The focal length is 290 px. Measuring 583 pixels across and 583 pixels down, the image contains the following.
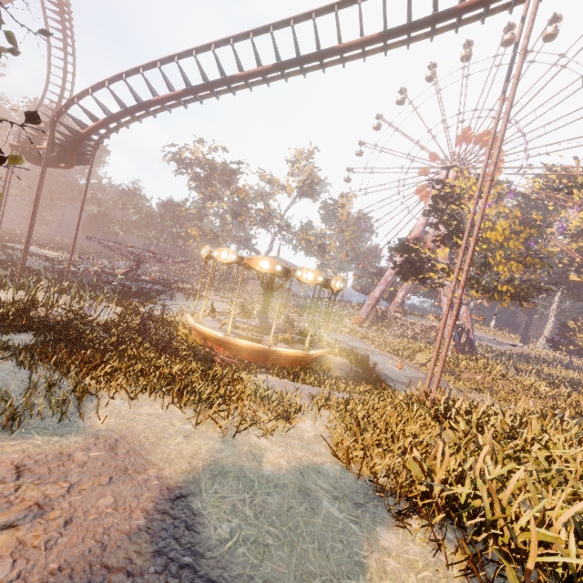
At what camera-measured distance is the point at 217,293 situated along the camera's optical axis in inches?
1863

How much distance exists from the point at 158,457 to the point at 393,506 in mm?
3673

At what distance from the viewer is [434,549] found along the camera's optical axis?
3924 mm

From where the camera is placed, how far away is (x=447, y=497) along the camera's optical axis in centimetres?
488

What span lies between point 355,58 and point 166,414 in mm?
15985

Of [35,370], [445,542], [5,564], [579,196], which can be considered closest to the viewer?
[5,564]

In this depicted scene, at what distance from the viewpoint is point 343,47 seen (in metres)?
12.0

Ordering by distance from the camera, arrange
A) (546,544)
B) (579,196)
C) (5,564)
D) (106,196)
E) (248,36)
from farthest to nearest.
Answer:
(106,196) → (579,196) → (248,36) → (546,544) → (5,564)

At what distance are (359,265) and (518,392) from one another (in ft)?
120

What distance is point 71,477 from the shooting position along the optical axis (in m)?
3.71

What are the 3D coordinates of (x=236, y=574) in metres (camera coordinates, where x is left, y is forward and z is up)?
(0.57, 3.03, -2.94)

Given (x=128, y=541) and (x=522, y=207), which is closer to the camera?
(x=128, y=541)

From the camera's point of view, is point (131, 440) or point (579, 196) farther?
point (579, 196)

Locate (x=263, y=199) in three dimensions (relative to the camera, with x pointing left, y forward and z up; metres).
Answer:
(6.01, 63.03, 19.80)

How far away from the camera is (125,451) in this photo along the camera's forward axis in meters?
4.41

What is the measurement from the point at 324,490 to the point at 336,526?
0.65 meters

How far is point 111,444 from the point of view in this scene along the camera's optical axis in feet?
14.7

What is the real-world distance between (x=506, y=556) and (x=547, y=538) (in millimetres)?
596

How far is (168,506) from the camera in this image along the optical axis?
3629 mm

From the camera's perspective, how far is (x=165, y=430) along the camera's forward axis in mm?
5168

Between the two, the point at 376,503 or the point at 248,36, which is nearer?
the point at 376,503

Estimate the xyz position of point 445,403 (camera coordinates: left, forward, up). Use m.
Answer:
(-5.56, 10.50, -4.02)

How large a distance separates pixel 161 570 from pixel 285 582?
4.17ft
